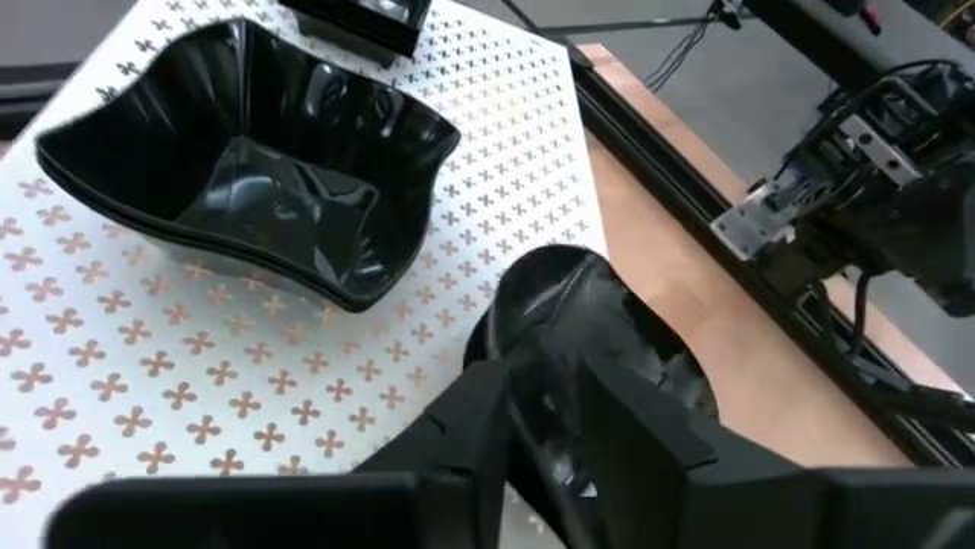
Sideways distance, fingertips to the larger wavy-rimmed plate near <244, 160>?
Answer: 3.8 in to the left, roughly.
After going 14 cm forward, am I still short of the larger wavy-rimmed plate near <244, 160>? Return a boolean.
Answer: False
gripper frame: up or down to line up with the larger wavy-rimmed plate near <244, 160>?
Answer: It's up.
